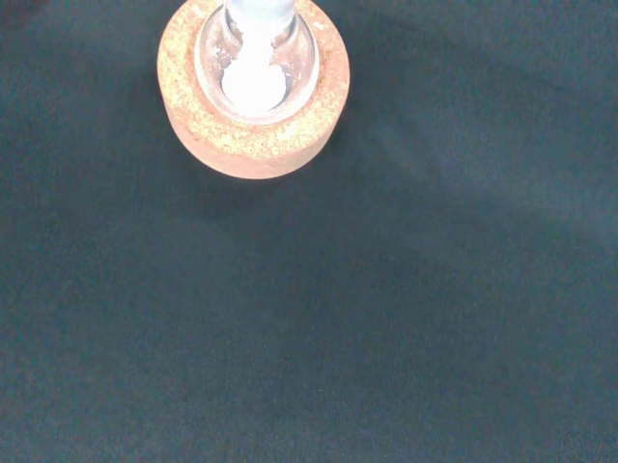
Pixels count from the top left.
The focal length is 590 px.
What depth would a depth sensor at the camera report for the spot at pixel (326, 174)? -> About 27.0 cm.
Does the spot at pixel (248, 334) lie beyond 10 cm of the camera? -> Yes.
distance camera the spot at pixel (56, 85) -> About 25.9 cm.
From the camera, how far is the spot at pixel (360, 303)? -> About 26.1 cm.
